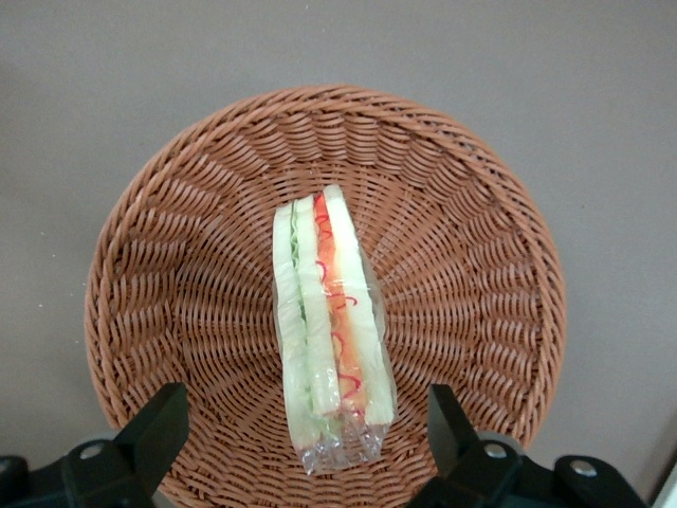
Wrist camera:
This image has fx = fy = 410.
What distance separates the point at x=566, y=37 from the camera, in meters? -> 0.287
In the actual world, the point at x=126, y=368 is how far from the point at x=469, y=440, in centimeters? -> 22.8
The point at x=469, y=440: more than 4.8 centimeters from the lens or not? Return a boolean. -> true
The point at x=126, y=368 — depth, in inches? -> 10.2
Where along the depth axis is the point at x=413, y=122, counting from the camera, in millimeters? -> 234
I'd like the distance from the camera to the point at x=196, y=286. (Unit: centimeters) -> 28.8
